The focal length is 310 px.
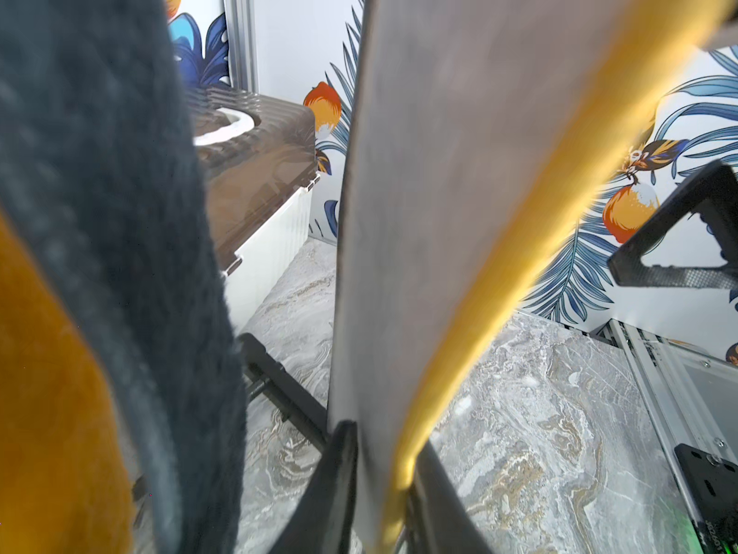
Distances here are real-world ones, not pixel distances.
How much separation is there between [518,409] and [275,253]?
14.42 inches

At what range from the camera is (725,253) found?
6.59 inches

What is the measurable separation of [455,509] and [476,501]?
305mm

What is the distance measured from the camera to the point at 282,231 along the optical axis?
424 mm

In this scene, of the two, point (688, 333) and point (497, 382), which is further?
point (688, 333)

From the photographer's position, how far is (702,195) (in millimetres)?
164

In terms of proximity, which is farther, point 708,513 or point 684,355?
point 684,355

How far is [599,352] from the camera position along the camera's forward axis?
47.4cm

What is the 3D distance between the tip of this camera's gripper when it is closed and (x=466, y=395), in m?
0.33

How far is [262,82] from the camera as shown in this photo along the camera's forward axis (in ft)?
1.79

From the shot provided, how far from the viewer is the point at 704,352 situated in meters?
0.51

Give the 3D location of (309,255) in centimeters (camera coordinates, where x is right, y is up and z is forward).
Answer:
(-10.3, 3.7, 54.9)

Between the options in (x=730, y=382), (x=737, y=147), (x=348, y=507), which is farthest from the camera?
(x=730, y=382)

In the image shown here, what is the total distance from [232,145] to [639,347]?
0.65 m

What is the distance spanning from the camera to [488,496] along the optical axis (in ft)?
1.02

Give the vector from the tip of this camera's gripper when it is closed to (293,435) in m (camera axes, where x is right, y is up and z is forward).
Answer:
(-0.080, -0.104, 0.227)

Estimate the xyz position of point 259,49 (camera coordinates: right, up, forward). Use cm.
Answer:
(-18.5, 36.1, 51.6)

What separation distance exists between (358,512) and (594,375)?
0.49m

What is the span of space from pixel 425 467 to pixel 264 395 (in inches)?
12.44

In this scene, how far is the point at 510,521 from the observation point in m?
0.30

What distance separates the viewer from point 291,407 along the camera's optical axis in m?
0.33

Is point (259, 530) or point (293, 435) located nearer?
point (259, 530)

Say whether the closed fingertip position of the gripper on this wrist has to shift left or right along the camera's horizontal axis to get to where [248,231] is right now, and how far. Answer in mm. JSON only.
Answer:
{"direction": "left", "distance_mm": 131}

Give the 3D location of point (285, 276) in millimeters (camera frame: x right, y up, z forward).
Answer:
(-131, 2, 499)

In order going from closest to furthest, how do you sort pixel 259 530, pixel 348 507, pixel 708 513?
pixel 348 507 → pixel 259 530 → pixel 708 513

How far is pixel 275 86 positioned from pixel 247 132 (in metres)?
0.27

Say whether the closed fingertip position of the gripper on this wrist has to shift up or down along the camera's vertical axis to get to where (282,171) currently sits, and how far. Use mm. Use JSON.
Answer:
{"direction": "up", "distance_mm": 172}
